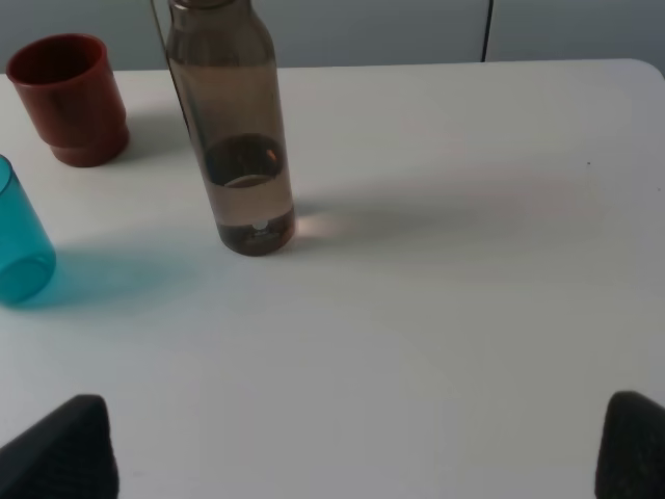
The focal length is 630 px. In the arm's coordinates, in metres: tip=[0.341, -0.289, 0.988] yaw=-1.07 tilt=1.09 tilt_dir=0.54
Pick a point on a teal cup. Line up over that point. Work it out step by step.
Teal cup: at (18, 244)
Going straight down, the gripper lands: below the image
Offset right in the image ~ -0.221 m
Offset up in the image ~ 0.226 m
Image right, in the arm's axes = (cos(yaw), sin(yaw)) = (cos(-1.07), sin(-1.07)) = (0.480, -0.877)
Image up, in the arm's axes = (-sin(yaw), cos(yaw)) = (0.877, 0.480)
Move = offset right * image right + offset up * image up = -0.221 * (0.480, -0.877) + 0.226 * (0.877, 0.480) = (0.092, 0.302) m
Target = tip + move = (0.341, -0.289) + (0.092, 0.302) = (0.433, 0.013) m
Distance to move = sqrt(0.092**2 + 0.302**2) = 0.316 m
Lined up to begin with (within 0.02 m)? 0.316 >= 0.02, so no
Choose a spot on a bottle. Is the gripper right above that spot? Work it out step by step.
Bottle: at (234, 134)
Going straight down, the gripper lands: below the image
Offset right in the image ~ -0.067 m
Offset up in the image ~ 0.252 m
Image right, in the arm's axes = (cos(yaw), sin(yaw)) = (cos(-1.07), sin(-1.07)) = (0.480, -0.877)
Image up, in the arm's axes = (-sin(yaw), cos(yaw)) = (0.877, 0.480)
Move = offset right * image right + offset up * image up = -0.067 * (0.480, -0.877) + 0.252 * (0.877, 0.480) = (0.189, 0.180) m
Target = tip + move = (0.341, -0.289) + (0.189, 0.180) = (0.530, -0.109) m
Distance to move = sqrt(0.189**2 + 0.180**2) = 0.261 m
Lined up (within 0.02 m)? 0.261 >= 0.02, so no
